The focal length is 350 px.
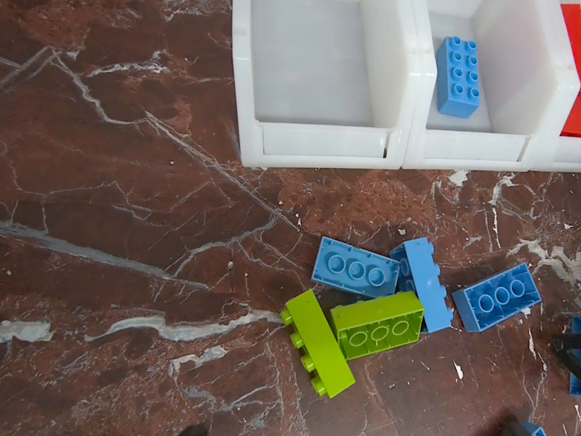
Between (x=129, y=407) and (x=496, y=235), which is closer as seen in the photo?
(x=129, y=407)

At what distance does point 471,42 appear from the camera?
31.0 centimetres

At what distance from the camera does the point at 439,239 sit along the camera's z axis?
280 mm

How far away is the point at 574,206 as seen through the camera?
299mm

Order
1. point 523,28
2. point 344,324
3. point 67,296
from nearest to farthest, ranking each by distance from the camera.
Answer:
1. point 344,324
2. point 67,296
3. point 523,28

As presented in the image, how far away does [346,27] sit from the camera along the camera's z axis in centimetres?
33.0

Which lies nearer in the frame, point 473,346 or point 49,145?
point 473,346

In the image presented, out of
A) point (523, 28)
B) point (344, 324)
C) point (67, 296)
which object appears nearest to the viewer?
point (344, 324)

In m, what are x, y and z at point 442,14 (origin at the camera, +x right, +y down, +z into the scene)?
(0.156, -0.192, 0.345)

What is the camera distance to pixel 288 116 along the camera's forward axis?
29.9 centimetres

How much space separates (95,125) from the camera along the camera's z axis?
0.287m

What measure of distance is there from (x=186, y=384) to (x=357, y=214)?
0.550ft

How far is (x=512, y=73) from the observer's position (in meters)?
0.287

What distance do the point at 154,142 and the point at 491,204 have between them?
284mm

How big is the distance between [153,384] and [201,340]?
0.037m

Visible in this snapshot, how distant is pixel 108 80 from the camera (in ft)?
0.979

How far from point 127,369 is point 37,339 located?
0.055 m

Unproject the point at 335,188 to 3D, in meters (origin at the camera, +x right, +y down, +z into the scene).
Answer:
(0.039, -0.022, 0.286)

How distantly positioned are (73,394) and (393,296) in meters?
0.211

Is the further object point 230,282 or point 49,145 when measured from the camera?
point 49,145

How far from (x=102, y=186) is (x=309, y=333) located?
0.573 feet

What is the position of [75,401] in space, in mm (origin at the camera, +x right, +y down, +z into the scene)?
(-129, 106, 232)

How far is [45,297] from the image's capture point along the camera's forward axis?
0.250 m
